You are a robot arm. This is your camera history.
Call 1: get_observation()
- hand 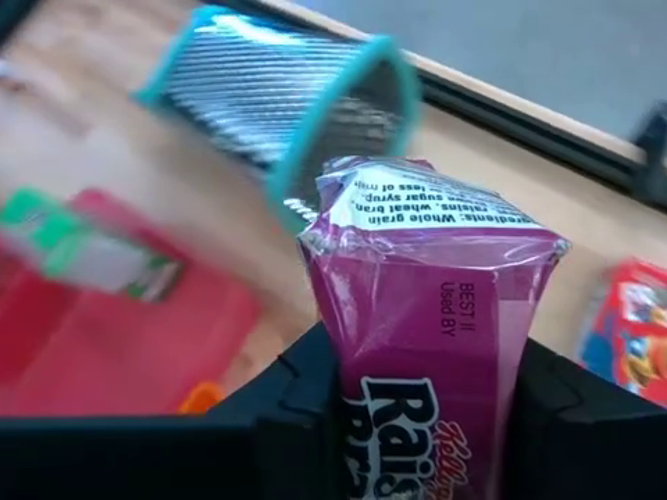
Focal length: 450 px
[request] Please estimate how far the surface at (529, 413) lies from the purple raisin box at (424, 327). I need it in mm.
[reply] 20 mm
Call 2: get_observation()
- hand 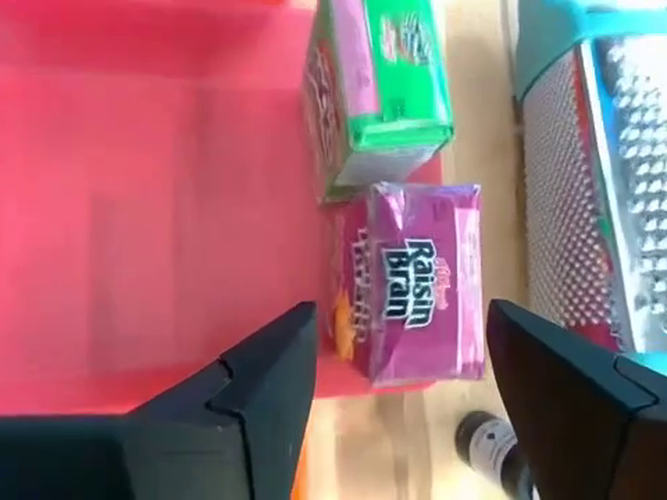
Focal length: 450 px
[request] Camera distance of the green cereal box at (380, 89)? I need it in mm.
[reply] 159 mm
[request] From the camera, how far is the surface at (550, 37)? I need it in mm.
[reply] 252 mm
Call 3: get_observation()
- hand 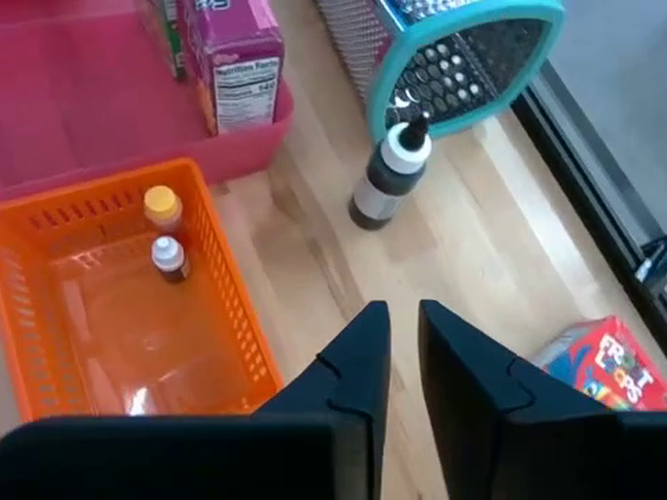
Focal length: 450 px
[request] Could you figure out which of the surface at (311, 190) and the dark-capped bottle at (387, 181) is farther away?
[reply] the surface at (311, 190)
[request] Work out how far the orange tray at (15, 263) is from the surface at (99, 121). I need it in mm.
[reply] 128 mm
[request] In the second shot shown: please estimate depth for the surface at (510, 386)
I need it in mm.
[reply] 91 mm
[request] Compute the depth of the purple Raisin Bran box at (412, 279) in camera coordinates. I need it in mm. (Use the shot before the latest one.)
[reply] 152 mm
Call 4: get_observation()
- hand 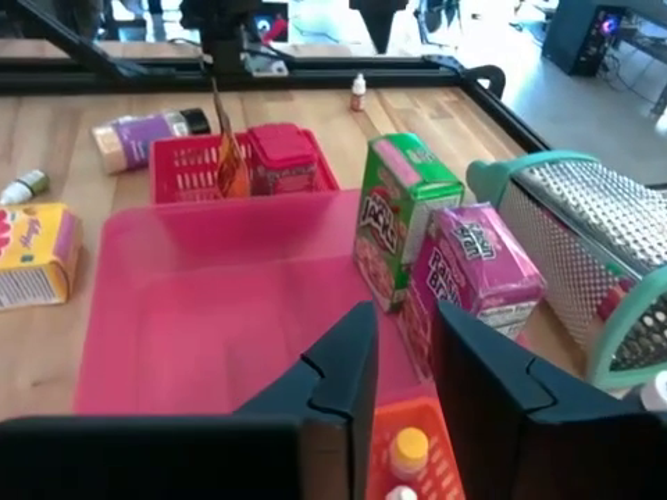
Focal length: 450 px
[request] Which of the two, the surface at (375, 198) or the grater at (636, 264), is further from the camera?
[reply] the surface at (375, 198)
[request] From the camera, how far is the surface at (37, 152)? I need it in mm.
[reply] 499 mm
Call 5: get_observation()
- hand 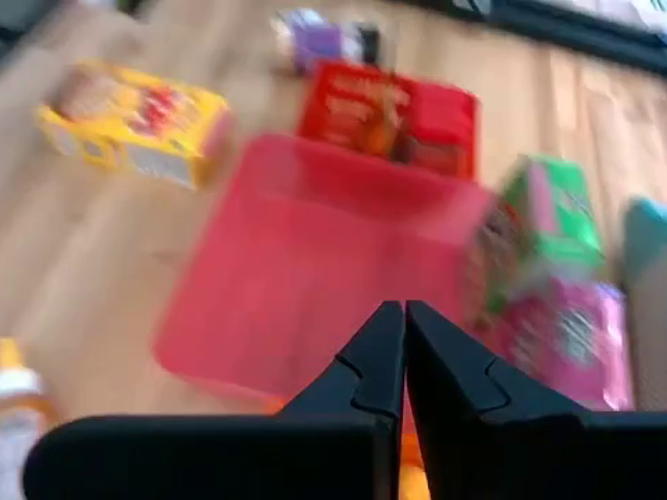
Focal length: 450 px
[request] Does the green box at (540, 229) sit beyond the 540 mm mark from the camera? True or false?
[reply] false
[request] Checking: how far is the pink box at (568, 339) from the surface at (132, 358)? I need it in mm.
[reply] 271 mm
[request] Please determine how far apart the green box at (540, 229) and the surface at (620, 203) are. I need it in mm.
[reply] 255 mm
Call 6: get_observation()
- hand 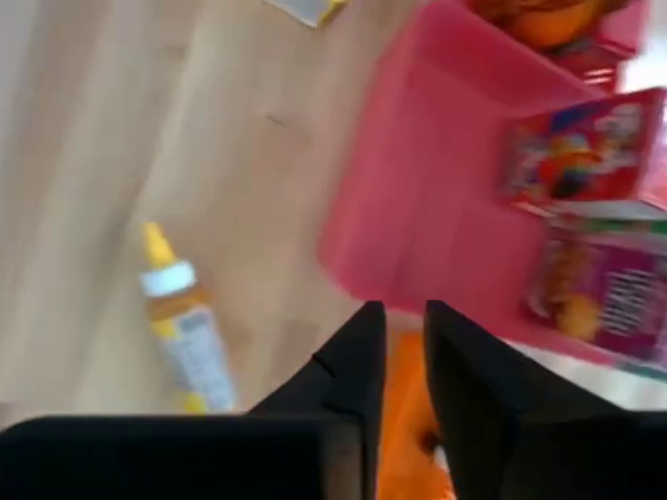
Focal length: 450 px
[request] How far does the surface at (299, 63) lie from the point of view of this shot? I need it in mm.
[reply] 300 mm
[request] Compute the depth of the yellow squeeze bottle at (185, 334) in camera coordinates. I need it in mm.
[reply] 260 mm
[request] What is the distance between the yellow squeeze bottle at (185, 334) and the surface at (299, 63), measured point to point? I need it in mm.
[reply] 185 mm
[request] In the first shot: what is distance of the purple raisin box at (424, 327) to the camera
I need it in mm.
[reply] 64 mm
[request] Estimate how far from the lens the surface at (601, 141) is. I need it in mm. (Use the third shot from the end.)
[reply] 2370 mm
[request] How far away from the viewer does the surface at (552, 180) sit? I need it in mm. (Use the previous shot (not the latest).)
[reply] 267 mm
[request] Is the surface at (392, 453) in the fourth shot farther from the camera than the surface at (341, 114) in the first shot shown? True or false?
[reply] false
